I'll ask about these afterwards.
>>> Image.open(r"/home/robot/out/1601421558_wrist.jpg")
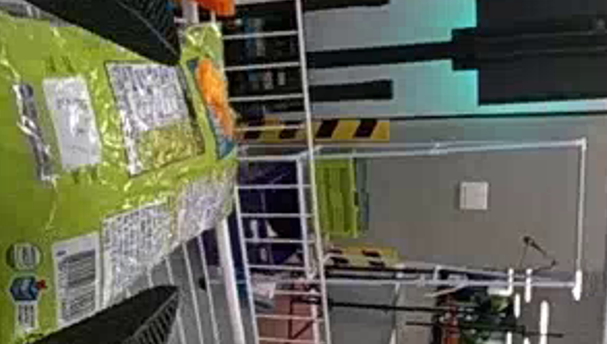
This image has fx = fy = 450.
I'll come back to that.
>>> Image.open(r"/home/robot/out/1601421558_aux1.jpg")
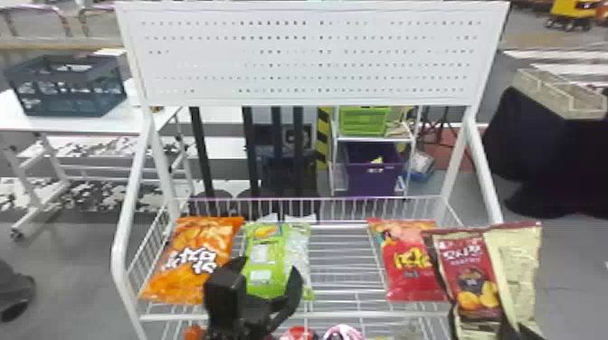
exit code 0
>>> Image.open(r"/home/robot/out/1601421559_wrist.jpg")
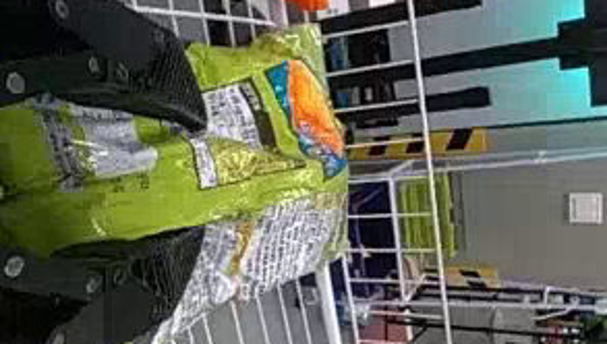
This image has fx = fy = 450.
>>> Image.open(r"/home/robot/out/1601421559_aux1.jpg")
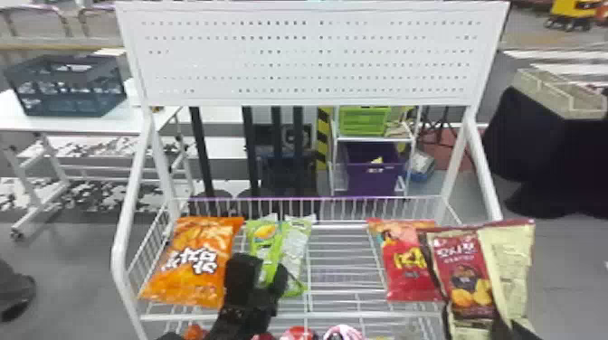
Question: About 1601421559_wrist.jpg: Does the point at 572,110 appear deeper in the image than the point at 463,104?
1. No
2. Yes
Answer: 2

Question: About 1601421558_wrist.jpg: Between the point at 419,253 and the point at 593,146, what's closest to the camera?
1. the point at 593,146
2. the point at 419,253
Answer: 1

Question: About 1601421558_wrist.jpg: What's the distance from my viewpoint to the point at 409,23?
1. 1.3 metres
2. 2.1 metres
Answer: 2

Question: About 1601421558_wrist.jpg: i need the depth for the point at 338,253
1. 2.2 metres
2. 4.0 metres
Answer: 1

